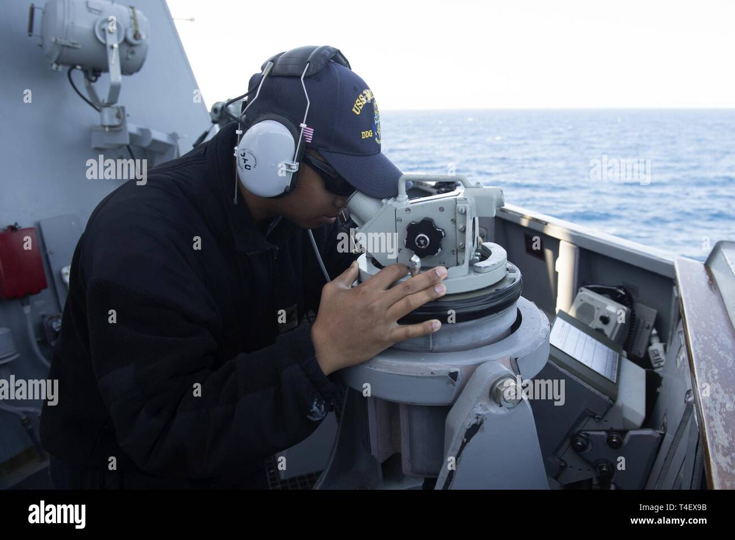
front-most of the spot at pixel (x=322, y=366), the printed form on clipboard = the spot at pixel (x=322, y=366)
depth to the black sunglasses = 111.8 centimetres
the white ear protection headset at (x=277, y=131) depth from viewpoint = 105.6 centimetres
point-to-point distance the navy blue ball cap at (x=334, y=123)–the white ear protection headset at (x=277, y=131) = 9.1 centimetres
